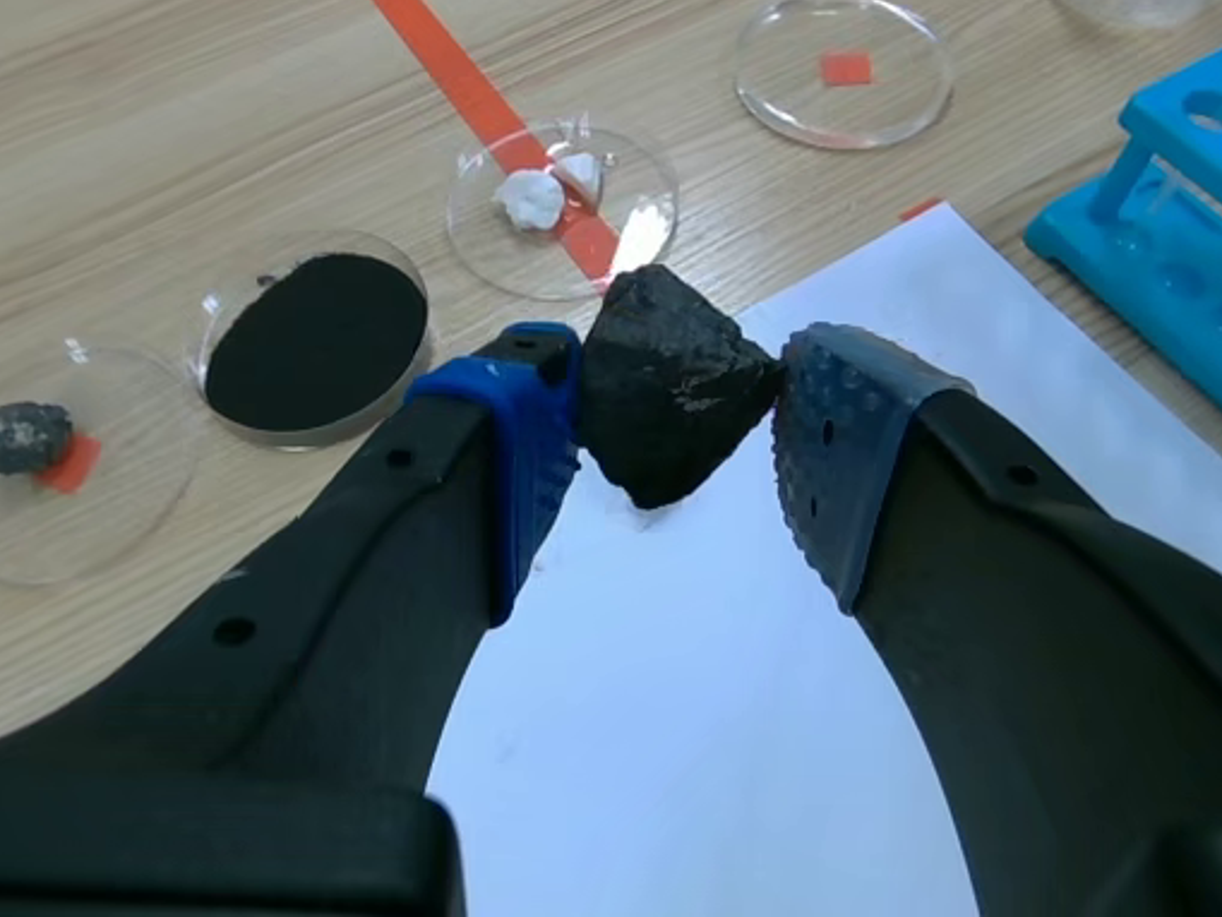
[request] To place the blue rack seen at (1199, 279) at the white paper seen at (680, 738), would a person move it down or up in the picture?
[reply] down
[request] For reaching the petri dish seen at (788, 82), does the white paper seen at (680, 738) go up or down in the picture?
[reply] up
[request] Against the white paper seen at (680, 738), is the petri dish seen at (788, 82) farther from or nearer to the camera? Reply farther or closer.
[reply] farther
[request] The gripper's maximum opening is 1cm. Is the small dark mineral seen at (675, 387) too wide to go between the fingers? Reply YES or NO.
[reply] YES
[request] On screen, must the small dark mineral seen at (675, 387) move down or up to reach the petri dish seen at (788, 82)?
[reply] up
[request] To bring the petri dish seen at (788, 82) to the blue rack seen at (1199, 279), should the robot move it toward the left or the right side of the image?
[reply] right
